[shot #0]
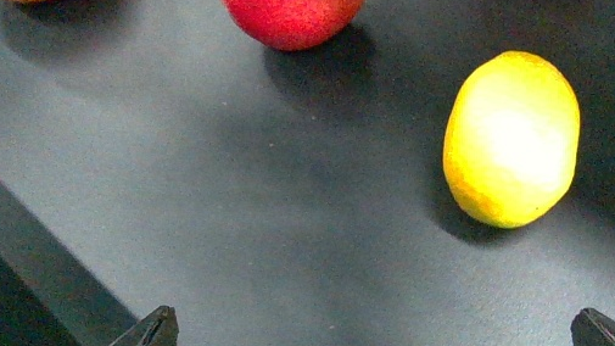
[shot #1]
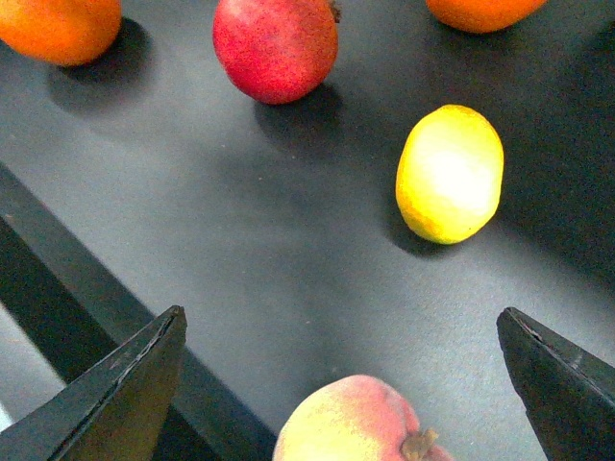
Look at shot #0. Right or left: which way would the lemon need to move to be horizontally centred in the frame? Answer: left
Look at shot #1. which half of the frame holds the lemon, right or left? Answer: right
